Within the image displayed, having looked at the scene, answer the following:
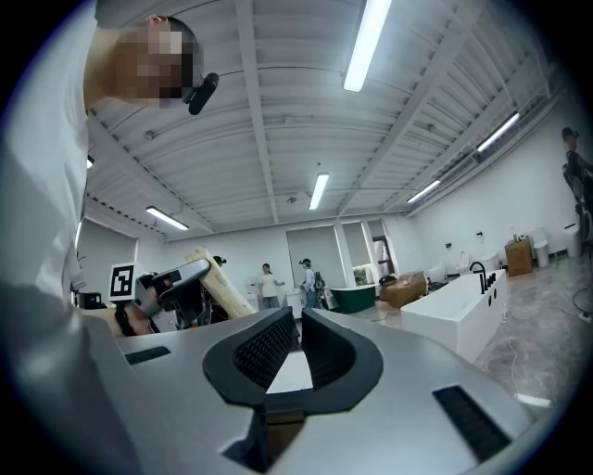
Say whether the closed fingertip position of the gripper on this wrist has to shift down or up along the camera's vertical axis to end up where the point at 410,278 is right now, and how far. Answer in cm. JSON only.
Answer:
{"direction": "down", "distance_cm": 79.9}

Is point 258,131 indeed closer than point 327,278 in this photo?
Yes

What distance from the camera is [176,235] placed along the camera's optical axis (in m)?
3.462

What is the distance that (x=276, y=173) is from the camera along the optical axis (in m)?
2.252

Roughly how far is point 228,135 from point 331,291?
3673 millimetres

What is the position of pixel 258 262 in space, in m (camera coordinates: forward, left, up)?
(3.689, 1.096, -0.624)

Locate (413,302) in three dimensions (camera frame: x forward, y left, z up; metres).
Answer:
(1.243, -1.303, -0.722)

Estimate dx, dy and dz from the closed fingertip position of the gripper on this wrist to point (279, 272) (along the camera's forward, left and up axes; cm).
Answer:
(358.6, 50.8, -84.1)

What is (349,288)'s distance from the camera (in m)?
3.638

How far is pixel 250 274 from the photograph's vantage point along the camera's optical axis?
3582mm

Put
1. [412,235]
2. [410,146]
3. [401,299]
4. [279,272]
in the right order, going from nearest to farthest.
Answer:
[410,146]
[401,299]
[279,272]
[412,235]

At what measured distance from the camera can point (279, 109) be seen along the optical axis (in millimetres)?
1223

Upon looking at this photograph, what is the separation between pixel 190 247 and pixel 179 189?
2.205 m

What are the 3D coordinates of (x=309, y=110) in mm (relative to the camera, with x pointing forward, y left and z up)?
(1280, -131, 1475)

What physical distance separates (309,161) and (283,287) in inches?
117.60

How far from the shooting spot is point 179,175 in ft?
5.597

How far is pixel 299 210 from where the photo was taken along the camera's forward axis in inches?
145.60

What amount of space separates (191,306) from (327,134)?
2178 millimetres

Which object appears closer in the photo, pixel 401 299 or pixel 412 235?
pixel 401 299

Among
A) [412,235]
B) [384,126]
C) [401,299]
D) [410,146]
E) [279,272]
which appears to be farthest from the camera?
[412,235]

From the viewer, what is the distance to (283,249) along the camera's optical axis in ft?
12.664

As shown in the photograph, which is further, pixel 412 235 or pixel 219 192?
pixel 412 235

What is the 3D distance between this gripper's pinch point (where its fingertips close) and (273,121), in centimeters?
192.1

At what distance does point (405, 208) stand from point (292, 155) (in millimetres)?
4562

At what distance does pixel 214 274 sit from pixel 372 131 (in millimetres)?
2433

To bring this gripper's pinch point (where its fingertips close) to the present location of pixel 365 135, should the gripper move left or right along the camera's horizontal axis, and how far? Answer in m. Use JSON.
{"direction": "right", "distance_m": 0.993}

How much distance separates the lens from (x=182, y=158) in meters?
1.452
